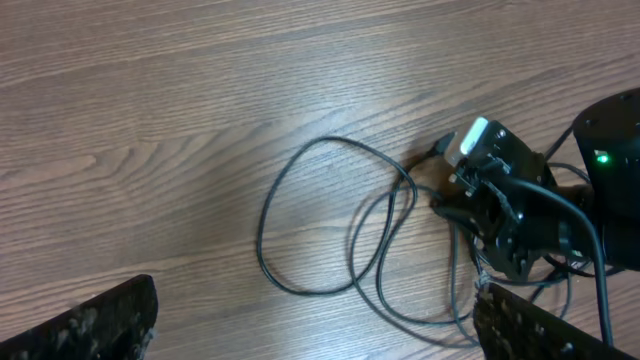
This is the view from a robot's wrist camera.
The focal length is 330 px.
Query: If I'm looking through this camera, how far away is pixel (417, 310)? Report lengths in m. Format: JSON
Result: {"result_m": 0.379}
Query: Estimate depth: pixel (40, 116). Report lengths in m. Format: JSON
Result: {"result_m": 0.333}
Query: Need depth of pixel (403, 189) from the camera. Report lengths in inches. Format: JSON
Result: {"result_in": 14.6}
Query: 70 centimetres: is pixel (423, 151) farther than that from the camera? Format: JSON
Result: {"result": false}
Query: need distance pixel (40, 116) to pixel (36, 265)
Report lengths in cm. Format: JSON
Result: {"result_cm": 15.6}
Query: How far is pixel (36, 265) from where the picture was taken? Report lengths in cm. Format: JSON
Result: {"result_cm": 33.8}
